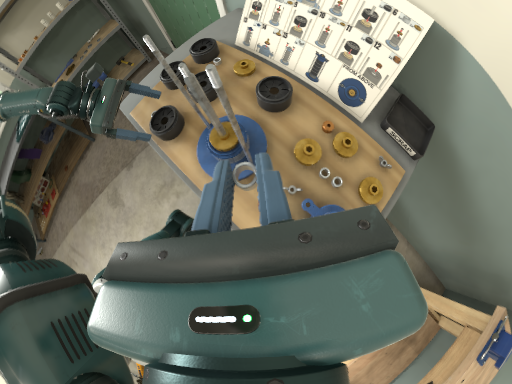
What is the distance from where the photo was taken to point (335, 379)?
27 millimetres

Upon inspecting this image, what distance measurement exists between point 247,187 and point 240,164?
1.8cm

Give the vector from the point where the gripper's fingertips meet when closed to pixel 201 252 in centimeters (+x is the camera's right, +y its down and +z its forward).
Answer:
(-1.0, 3.9, -8.9)

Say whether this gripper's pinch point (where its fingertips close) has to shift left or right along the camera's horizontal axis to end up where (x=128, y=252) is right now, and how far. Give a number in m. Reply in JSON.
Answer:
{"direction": "left", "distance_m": 0.044}

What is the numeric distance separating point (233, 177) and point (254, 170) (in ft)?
0.054

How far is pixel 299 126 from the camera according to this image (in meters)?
0.398

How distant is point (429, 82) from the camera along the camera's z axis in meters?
0.295

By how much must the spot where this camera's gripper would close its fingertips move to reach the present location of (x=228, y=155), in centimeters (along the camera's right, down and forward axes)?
(-4.1, -4.8, 19.9)

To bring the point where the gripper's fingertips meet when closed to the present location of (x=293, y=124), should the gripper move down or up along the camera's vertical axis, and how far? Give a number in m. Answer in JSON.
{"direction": "up", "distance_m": 0.126}

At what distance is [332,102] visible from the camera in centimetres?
41.2

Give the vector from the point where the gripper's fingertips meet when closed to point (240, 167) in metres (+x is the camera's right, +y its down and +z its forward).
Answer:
(-0.003, 0.000, -0.003)

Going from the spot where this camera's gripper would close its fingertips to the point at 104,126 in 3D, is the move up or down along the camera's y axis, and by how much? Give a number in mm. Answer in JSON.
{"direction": "up", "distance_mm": 101}

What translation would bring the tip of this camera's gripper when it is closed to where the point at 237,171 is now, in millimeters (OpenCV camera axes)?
(-5, 3, -2)

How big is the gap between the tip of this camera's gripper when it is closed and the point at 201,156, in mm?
273

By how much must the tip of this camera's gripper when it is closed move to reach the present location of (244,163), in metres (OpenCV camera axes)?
(0.000, -0.003, -0.006)

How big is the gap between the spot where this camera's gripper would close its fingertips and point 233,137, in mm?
207

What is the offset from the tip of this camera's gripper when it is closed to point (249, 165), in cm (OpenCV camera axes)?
(0.4, -0.1, -0.6)

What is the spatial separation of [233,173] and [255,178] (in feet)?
0.056

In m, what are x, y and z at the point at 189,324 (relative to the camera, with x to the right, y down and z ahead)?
(-0.017, 0.034, 0.041)

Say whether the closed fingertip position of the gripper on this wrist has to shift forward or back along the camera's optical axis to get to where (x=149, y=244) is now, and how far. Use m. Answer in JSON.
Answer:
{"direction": "back", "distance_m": 0.082}
